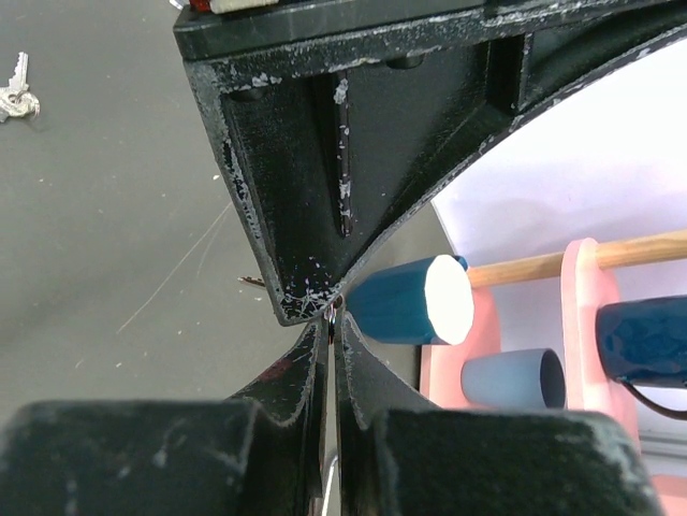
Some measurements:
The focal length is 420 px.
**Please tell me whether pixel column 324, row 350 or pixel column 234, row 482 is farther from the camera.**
pixel column 324, row 350

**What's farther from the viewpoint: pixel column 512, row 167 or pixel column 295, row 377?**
pixel column 512, row 167

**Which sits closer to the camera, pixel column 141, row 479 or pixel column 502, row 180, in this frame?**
pixel column 141, row 479

